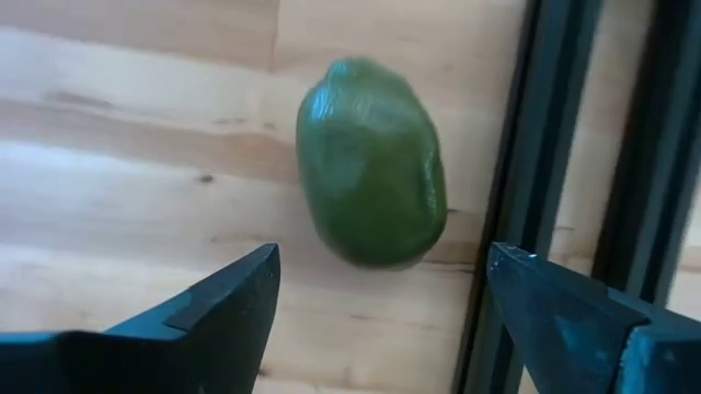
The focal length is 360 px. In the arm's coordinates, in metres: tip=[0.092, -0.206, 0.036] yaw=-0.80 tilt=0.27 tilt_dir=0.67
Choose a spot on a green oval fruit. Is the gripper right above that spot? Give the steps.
Green oval fruit: pixel (370, 162)
Going straight down, the gripper lands at: (389, 253)
Gap right in the image ≈ -0.006 m
Gap up in the image ≈ 0.030 m
Image right, in the arm's axes = (cos(yaw), sin(yaw)) = (cos(-0.80), sin(-0.80)) = (0.697, -0.717)
Image up, in the arm's axes = (-sin(yaw), cos(yaw)) = (0.717, 0.697)
Move = gap right * image right + gap up * image up = -0.006 * (0.697, -0.717) + 0.030 * (0.717, 0.697) = (0.017, 0.025) m
Target = tip + move = (0.092, -0.206) + (0.017, 0.025) = (0.109, -0.181) m
Distance to move = sqrt(0.017^2 + 0.025^2) = 0.030 m
Lined up (within 0.02 m)? 0.030 >= 0.02, so no
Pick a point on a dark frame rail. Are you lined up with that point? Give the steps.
Dark frame rail: pixel (549, 142)
Going straight down, the gripper lands at: (389, 253)
Gap right in the image ≈ 0.067 m
Gap up in the image ≈ 0.037 m
Image right, in the arm's axes = (cos(yaw), sin(yaw)) = (cos(-0.80), sin(-0.80)) = (0.697, -0.717)
Image up, in the arm's axes = (-sin(yaw), cos(yaw)) = (0.717, 0.697)
Move = gap right * image right + gap up * image up = 0.067 * (0.697, -0.717) + 0.037 * (0.717, 0.697) = (0.073, -0.022) m
Target = tip + move = (0.092, -0.206) + (0.073, -0.022) = (0.165, -0.228) m
Distance to move = sqrt(0.073^2 + (-0.022)^2) = 0.076 m
Lined up (within 0.02 m)? 0.076 >= 0.02, so no
